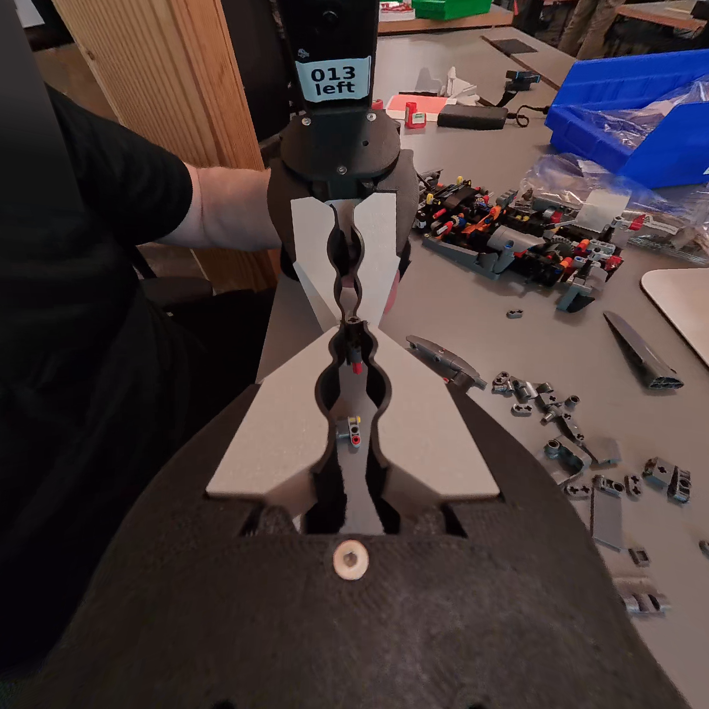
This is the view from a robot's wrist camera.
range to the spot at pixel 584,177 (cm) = 40.4
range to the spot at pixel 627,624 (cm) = 4.6
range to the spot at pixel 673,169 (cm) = 39.5
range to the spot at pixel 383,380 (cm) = 9.8
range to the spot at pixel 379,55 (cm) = 105.5
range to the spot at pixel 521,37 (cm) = 113.1
